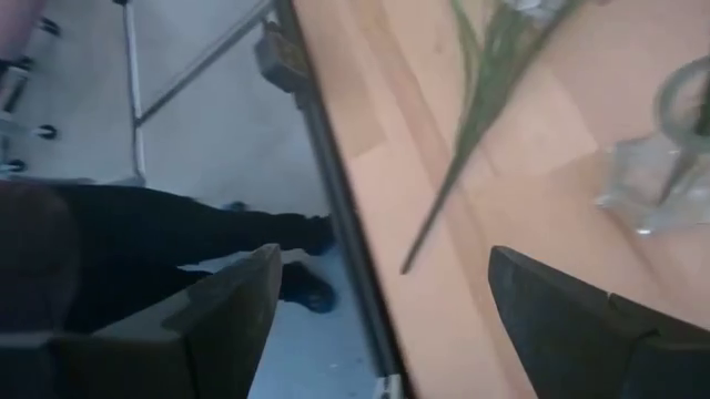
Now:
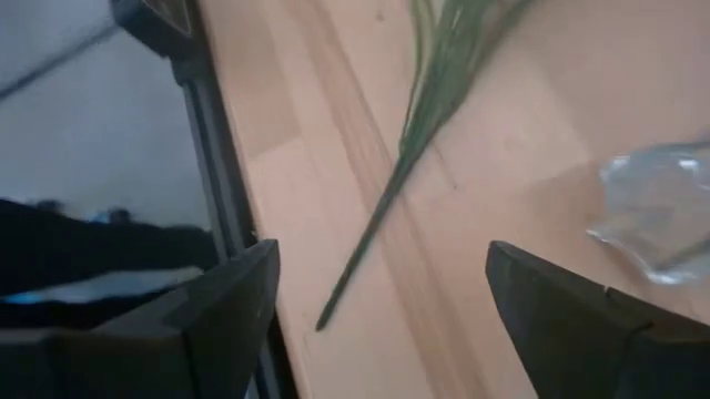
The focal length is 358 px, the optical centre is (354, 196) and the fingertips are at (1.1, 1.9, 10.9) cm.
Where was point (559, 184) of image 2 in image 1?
[575, 168]
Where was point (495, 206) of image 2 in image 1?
[526, 186]
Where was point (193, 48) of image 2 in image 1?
[307, 82]
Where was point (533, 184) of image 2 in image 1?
[554, 169]
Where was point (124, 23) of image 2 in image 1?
[265, 74]
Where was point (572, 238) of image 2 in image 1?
[581, 207]
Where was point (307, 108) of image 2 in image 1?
[389, 120]
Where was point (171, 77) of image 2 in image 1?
[292, 103]
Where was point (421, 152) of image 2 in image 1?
[471, 151]
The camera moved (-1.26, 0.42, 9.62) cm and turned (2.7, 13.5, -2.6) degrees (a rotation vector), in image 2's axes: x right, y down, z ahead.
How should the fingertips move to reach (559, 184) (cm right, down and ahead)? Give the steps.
Same point in image 1: (575, 168)
Lens distortion: small
Corrected for the turn = (575, 168) rotated by (-2.7, -13.5, 2.6) degrees = (472, 194)
Shift in x = 472 - 559 = -87 px
Pixels from centre = 472 - 354 = 118 px
Depth = (focal length * move right - pixels from centre * move ahead) / shift = (358 * (-1.26) - 118 * 9.62) / (-87) = (-451.08 - 1135.16) / (-87) = -1586.24 / (-87) = 18.2 cm
Right of the camera = (x - centre x) * depth / focal length = (559 - 354) * 18.2 / 358 = 10.4 cm
Down from the camera = (y - centre y) * depth / focal length = (184 - 196) * 18.2 / 358 = -0.6 cm
From the fingertips = (right, down, depth) - fingertips = (10.4, -0.6, 18.2) - (1.1, 1.9, 10.9) = (9.3, -2.5, 7.3) cm
Is that point where the fingertips would close? no
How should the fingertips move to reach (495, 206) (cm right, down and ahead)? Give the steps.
Same point in image 1: (526, 186)
Lens distortion: small
Corrected for the turn = (526, 186) rotated by (-2.7, -13.5, 2.6) degrees = (431, 208)
Shift in x = 431 - 495 = -64 px
Pixels from centre = 431 - 354 = 77 px
Depth = (focal length * move right - pixels from centre * move ahead) / shift = (358 * (-1.26) - 77 * 9.62) / (-64) = (-451.08 - 740.74) / (-64) = -1191.82 / (-64) = 18.6 cm
Right of the camera = (x - centre x) * depth / focal length = (495 - 354) * 18.6 / 358 = 7.3 cm
Down from the camera = (y - centre y) * depth / focal length = (206 - 196) * 18.6 / 358 = 0.5 cm
From the fingertips = (right, down, depth) - fingertips = (7.3, 0.5, 18.6) - (1.1, 1.9, 10.9) = (6.2, -1.4, 7.7) cm
Is that point where the fingertips would close? no
